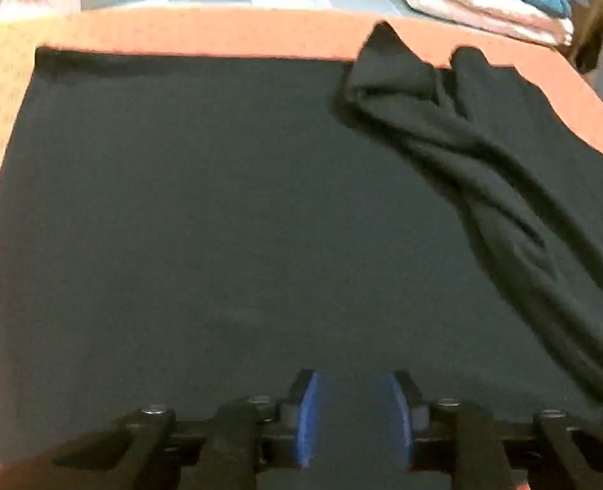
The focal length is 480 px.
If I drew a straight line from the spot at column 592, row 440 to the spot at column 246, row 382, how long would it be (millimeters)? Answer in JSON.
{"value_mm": 186}
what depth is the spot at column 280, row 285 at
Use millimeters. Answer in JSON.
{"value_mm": 278}
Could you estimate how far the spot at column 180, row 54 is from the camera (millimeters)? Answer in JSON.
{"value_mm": 383}
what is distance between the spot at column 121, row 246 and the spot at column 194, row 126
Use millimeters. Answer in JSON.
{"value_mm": 116}
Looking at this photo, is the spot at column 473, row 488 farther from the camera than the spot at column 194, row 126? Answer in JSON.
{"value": false}
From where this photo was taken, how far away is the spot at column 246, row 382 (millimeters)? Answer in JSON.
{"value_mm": 239}
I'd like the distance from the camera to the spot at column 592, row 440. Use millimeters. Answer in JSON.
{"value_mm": 79}
